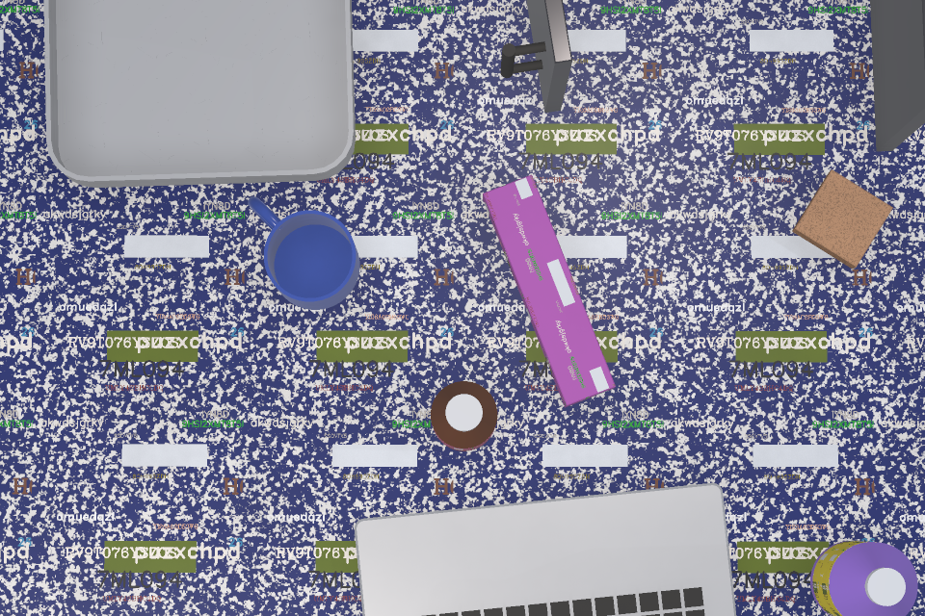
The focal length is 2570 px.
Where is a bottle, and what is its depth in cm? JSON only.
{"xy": [463, 416], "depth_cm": 208.2}
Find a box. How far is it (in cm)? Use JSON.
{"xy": [548, 291], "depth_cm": 219.0}
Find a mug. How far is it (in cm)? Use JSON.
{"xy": [308, 257], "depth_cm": 222.7}
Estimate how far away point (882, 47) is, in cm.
219.1
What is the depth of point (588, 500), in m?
2.202
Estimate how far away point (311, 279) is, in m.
2.226
